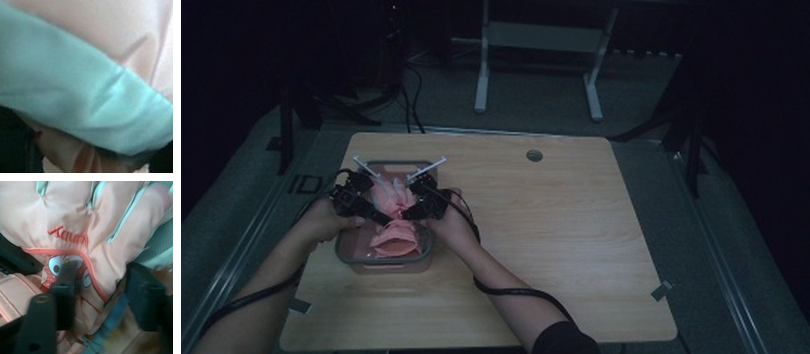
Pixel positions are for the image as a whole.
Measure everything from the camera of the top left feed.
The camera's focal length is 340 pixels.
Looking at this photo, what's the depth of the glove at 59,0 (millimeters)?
It's roughly 57 mm from the lens.

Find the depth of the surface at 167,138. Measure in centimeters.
It's about 8.2 cm away.

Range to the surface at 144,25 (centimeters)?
Its depth is about 6.7 cm.

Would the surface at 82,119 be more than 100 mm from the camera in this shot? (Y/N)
N

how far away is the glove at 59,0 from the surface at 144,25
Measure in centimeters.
About 1.9 cm apart.

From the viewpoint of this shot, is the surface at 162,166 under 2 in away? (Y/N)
N

